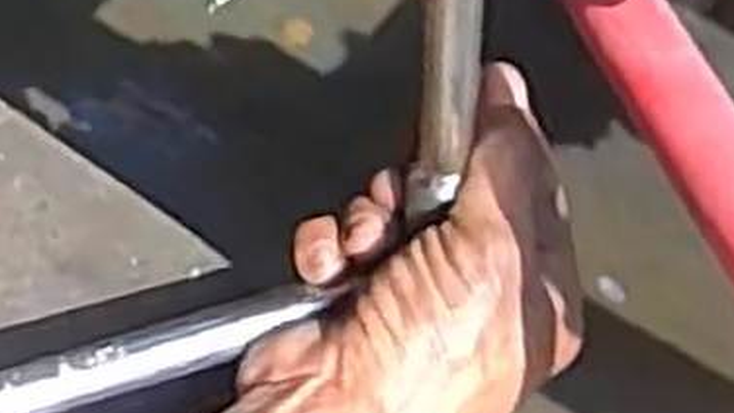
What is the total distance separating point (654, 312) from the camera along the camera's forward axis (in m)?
0.982

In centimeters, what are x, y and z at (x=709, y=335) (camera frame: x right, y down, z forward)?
(21.9, 8.3, 96.0)

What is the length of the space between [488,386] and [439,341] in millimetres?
18

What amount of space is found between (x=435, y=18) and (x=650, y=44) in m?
0.066

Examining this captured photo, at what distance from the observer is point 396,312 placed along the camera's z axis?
1.299ft

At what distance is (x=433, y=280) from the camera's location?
398 millimetres

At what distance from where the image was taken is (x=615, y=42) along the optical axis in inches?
13.65

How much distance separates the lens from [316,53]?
1.042 metres

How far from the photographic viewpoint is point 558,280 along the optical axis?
44.0 centimetres

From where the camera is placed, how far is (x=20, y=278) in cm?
47.9

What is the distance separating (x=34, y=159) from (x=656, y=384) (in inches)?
21.03

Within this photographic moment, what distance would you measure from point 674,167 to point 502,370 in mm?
92

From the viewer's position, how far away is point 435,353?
1.284 feet

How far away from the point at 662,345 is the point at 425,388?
0.592m

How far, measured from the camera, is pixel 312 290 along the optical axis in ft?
1.415

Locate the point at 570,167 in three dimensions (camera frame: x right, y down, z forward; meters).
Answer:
(0.142, -0.028, 1.031)

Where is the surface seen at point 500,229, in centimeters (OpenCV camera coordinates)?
(3.6, 0.6, 40.0)
